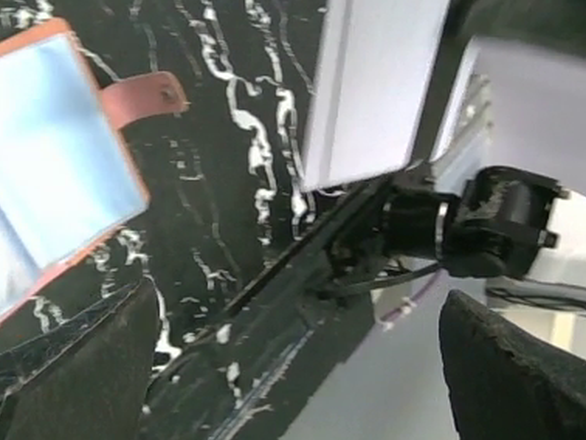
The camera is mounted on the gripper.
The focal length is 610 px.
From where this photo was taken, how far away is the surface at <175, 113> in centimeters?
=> 35.0 cm
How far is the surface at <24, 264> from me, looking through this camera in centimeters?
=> 27.3 cm
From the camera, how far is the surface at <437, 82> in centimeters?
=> 20.9 cm
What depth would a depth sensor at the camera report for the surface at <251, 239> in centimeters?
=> 41.7 cm
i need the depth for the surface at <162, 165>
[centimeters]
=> 34.5 cm
